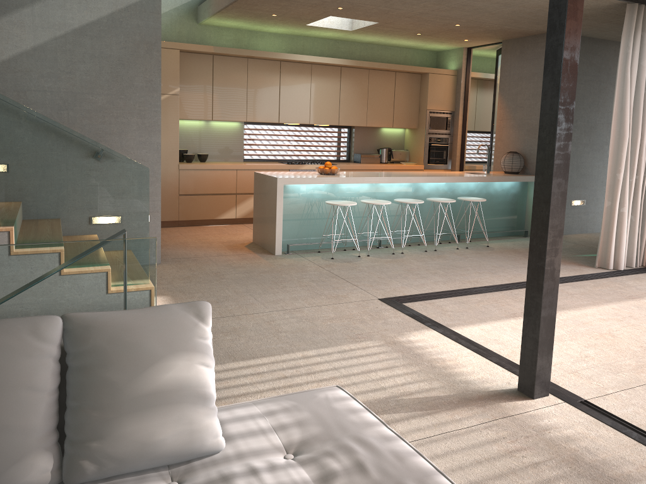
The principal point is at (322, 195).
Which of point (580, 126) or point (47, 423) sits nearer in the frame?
point (47, 423)

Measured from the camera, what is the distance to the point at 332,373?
11.1 ft

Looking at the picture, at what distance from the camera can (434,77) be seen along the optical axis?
955cm

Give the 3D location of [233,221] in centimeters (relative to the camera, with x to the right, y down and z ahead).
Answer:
(-134, 39, 835)

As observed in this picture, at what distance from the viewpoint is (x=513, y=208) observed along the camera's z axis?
8176 millimetres

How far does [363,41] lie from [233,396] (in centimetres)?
745

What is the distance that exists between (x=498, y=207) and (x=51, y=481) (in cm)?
727

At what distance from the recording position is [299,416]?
6.84ft

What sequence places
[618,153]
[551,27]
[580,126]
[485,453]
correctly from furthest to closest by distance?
[580,126] > [618,153] > [551,27] > [485,453]

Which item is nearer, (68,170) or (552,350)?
(552,350)

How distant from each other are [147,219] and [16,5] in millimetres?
2403

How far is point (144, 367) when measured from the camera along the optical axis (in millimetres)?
1727

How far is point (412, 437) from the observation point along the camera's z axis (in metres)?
2.70

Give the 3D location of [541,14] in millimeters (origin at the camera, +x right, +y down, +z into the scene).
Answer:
(2658, -2204, 6780)

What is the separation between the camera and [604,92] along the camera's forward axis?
8.48 metres

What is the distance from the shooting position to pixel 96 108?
17.7 feet

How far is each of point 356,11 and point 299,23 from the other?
1.17 m

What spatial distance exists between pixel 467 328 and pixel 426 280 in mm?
1285

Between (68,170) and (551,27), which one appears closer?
(551,27)

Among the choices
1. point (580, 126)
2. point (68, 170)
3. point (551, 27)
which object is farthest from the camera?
point (580, 126)

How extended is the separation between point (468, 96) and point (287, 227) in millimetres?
4793

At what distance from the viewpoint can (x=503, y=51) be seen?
28.7 feet

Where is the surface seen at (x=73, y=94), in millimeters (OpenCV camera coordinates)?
(-2371, -961, 5298)
